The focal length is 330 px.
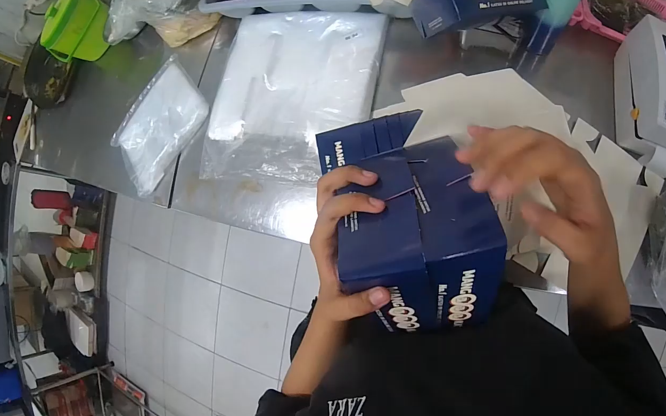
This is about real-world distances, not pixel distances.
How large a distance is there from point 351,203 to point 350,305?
73 millimetres

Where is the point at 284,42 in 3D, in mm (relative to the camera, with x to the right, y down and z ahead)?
(-104, -332, 593)

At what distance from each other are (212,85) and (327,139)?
52.3 centimetres

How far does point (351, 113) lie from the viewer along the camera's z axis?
0.546 metres

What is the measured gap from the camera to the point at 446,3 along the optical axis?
0.324 metres

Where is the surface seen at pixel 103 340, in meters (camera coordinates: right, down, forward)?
(-1.680, 0.929, 1.785)

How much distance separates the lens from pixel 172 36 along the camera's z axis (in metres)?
0.660

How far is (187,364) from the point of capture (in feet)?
5.386

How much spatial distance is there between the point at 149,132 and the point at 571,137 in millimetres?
868

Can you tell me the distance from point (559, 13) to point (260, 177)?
60.2cm

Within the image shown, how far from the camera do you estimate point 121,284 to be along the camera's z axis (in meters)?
1.820

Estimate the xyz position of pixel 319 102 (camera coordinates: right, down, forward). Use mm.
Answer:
(-27, -187, 560)

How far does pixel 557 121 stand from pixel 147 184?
0.837 meters

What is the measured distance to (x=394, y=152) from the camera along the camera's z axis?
0.264 meters

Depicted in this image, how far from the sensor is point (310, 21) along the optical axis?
22.79 inches

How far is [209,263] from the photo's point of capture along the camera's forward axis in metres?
1.635

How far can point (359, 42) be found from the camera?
54.4 cm

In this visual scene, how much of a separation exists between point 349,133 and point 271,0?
40.6 centimetres
